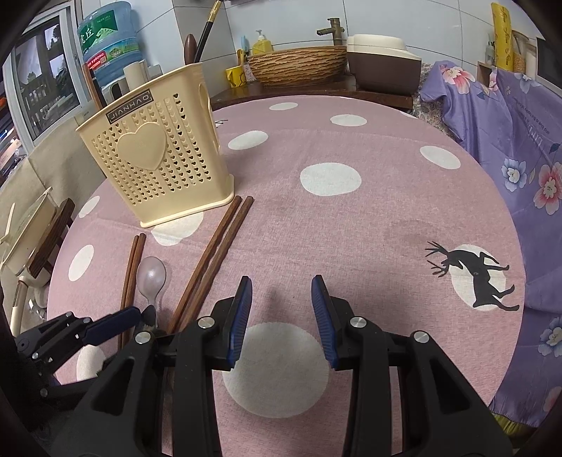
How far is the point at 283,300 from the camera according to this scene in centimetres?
15.2

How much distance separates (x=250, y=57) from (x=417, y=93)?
22.38 inches

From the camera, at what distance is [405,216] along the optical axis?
0.608ft

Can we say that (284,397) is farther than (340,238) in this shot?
No

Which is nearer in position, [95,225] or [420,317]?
[420,317]

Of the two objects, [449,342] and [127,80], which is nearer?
[449,342]

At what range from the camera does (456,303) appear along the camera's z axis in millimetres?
118

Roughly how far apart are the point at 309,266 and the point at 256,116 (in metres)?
0.402

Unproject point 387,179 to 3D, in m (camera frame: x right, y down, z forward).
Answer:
(0.122, -0.055, 0.226)

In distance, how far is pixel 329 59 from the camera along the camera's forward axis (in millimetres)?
534

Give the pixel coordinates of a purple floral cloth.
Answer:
[509, 141]

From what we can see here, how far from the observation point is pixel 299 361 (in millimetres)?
119

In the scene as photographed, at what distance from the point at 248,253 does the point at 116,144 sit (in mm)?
171

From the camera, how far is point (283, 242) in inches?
7.45

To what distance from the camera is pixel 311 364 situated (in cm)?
11.7

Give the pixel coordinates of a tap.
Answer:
(337, 33)

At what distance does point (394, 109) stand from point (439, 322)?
459 millimetres

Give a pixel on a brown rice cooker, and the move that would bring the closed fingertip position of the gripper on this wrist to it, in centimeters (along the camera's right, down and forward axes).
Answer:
(383,67), offset (27.6, -47.2, 29.2)

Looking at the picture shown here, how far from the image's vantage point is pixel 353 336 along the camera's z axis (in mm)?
72

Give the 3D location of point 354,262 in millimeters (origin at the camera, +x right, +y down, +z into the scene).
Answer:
(58, 28, 163)

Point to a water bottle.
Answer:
(109, 42)

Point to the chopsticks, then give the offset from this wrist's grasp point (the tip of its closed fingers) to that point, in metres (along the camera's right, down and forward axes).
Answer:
(217, 264), offset (-0.056, -0.004, 0.049)
